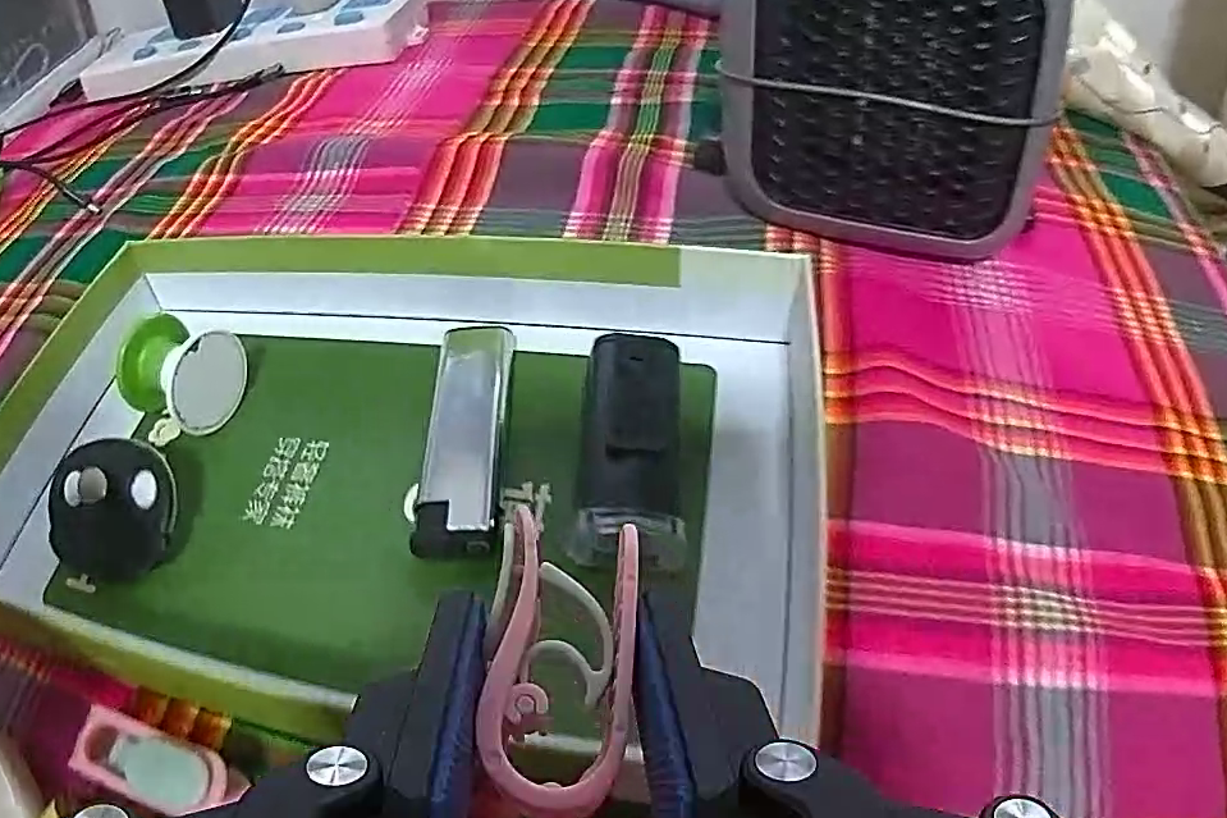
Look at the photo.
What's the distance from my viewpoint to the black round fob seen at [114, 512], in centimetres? 19.5 centimetres
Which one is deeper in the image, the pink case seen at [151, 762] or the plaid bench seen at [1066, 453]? the plaid bench
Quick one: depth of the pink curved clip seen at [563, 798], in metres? 0.098 metres
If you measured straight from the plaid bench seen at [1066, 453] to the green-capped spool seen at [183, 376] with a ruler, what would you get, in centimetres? 26.4 centimetres
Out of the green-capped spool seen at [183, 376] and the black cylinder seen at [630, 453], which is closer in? the black cylinder
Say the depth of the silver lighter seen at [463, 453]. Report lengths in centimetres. 20.8 centimetres
